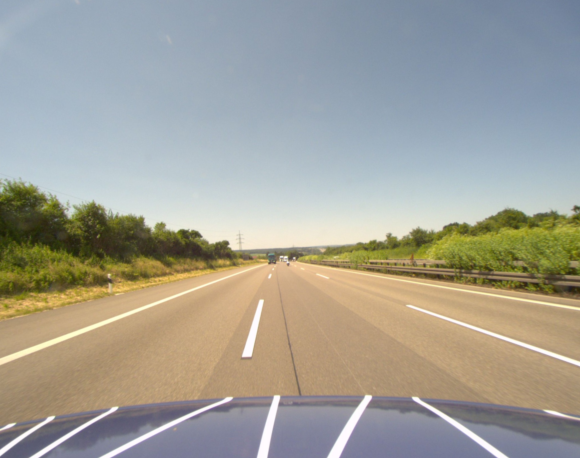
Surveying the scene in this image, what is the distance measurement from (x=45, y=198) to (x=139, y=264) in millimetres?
8635

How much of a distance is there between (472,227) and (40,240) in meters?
58.4

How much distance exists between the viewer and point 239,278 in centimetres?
2352

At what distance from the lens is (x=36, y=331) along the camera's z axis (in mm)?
6405

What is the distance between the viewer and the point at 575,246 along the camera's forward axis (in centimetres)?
865

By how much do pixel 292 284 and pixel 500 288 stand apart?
993 cm

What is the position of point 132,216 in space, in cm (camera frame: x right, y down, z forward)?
(-1702, -125, 2865)

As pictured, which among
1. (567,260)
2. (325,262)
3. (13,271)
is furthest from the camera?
(325,262)

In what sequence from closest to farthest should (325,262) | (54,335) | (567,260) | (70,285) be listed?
(54,335)
(567,260)
(70,285)
(325,262)

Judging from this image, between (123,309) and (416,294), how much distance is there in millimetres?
11595

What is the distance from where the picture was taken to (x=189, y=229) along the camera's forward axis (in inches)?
1773

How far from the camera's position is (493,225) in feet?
152

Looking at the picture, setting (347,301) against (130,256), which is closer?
(347,301)

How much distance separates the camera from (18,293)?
1128 cm

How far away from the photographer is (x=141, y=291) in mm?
15243

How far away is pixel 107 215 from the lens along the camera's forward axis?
25.2 metres

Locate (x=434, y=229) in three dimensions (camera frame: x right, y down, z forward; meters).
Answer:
(32.89, 0.49, 64.30)

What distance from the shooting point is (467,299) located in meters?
9.67

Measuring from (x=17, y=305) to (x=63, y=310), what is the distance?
2.90 metres

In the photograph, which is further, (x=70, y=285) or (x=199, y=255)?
(x=199, y=255)

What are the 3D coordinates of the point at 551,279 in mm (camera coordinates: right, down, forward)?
(8216, 1644, 8800)

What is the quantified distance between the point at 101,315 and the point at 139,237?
23.4 metres
